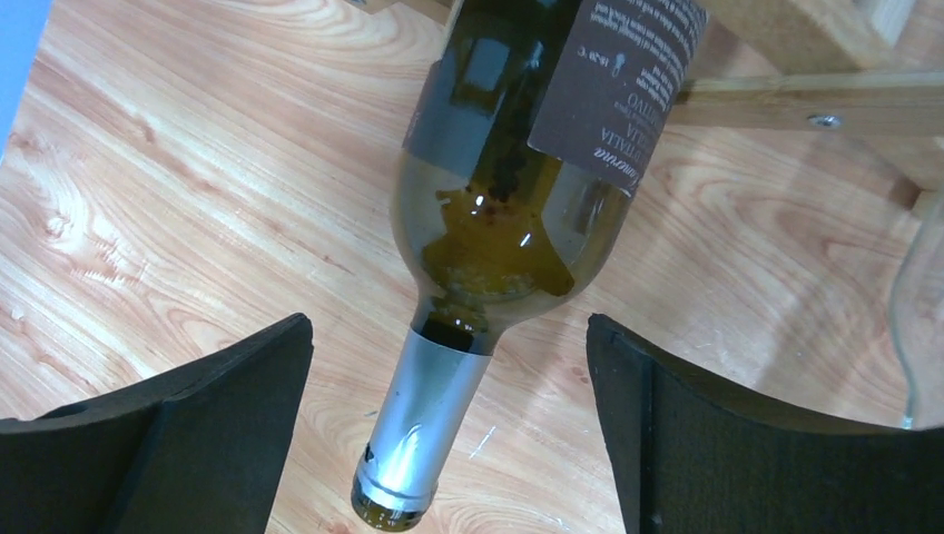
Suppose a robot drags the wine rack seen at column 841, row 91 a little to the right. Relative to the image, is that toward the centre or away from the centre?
away from the centre
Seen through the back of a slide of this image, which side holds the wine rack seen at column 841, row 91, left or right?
left
